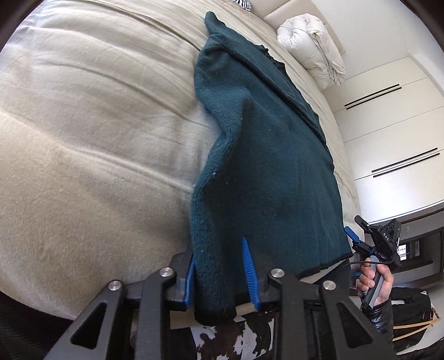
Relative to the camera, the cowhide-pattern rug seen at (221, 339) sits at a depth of 15.8 centimetres.
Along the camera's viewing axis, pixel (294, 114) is 33.1 centimetres out.
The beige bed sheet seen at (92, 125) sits 8.0 centimetres from the camera.
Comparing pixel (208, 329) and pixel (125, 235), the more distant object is pixel (208, 329).
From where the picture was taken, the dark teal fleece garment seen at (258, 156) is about 18.1 centimetres away.
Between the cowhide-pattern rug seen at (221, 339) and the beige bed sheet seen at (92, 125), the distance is 26.5 centimetres.
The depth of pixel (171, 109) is 12.6 centimetres.
